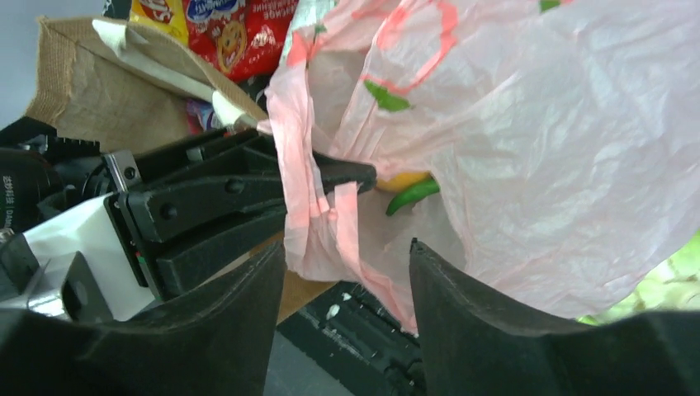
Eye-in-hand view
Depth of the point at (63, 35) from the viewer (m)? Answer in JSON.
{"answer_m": 0.345}
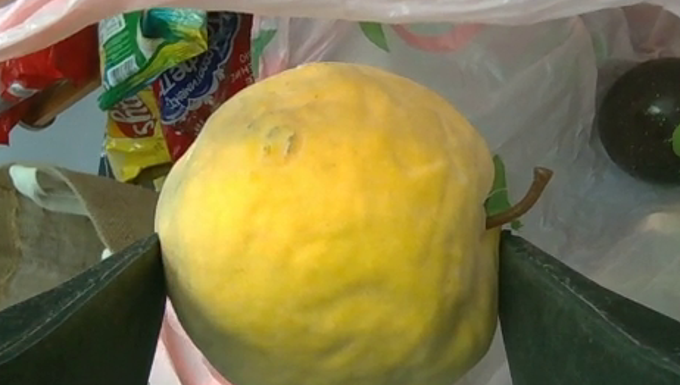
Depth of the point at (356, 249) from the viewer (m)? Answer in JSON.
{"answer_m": 0.114}
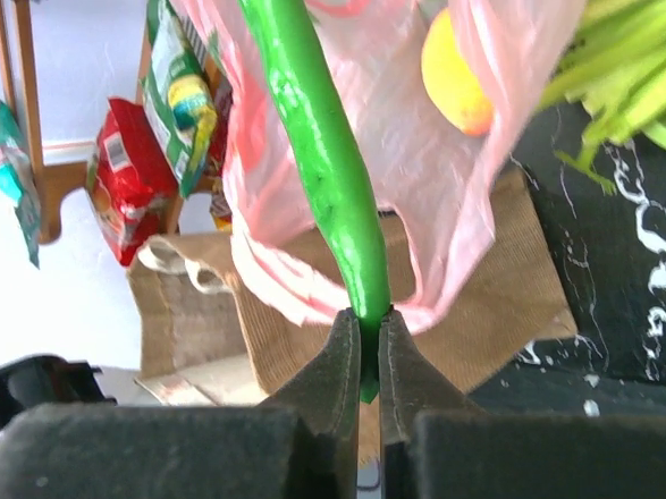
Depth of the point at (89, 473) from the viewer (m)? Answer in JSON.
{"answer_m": 0.032}
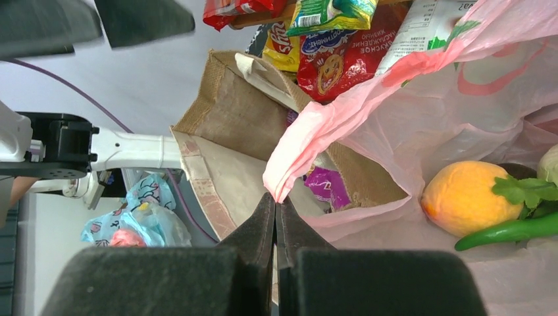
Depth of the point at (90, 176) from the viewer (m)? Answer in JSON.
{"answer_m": 1.304}
